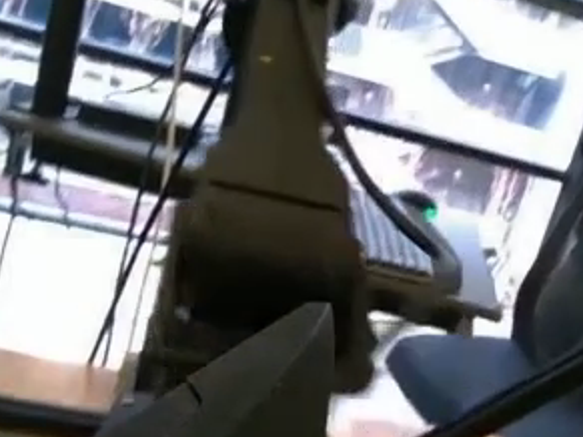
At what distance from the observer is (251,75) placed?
1.010 ft

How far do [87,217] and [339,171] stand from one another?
286.5 cm

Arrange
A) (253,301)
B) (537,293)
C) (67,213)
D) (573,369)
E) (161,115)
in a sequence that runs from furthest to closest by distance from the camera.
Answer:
(67,213) > (537,293) > (161,115) > (573,369) > (253,301)

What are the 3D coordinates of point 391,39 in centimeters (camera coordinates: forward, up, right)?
(304.2, 85.1, 47.9)

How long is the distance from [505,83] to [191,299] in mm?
3172

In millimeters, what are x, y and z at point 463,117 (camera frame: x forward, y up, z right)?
(3178, 512, 869)

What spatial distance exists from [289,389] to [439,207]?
1.365 metres

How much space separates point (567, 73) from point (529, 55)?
9.07 inches

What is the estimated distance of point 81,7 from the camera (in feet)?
3.327

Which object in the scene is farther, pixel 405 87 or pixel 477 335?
pixel 405 87

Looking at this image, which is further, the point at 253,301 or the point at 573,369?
the point at 573,369

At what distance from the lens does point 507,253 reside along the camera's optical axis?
11.010ft

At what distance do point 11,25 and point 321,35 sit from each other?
2998 mm

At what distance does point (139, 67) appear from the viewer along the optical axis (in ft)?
10.080

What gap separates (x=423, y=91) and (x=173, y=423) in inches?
125.87

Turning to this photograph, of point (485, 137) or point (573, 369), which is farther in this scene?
point (485, 137)

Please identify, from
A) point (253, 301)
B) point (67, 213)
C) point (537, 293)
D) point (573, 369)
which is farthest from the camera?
point (67, 213)

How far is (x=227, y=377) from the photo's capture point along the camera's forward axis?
0.078m

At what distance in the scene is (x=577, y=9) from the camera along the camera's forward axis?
3.010m

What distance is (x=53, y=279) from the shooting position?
263.0 centimetres

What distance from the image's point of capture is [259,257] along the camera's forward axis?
248 mm

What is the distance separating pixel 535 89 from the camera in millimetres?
3147

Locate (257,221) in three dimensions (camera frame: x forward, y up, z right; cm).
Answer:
(25.2, -0.1, -1.2)
